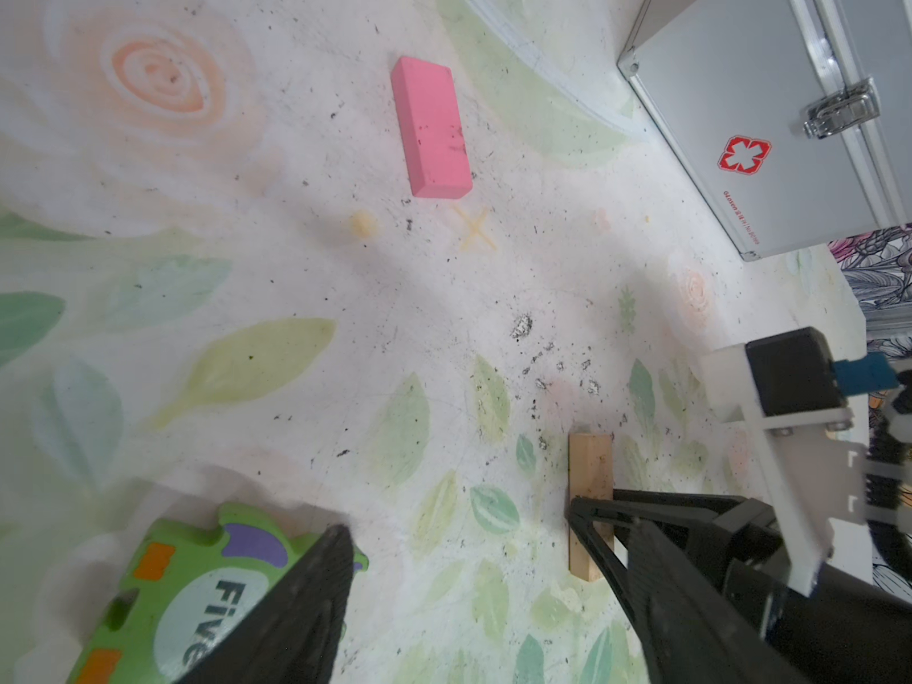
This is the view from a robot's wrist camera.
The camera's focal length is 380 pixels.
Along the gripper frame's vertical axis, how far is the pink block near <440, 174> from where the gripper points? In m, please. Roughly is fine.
0.07m up.
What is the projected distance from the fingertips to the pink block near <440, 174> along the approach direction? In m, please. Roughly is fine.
0.14m.
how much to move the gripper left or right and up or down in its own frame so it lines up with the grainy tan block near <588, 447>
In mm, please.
58mm right, 73mm down.
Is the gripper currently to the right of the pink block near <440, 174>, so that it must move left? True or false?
True.
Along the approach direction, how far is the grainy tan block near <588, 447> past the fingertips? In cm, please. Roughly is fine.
11cm.
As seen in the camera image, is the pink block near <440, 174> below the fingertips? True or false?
False.
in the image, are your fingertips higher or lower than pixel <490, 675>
Higher.
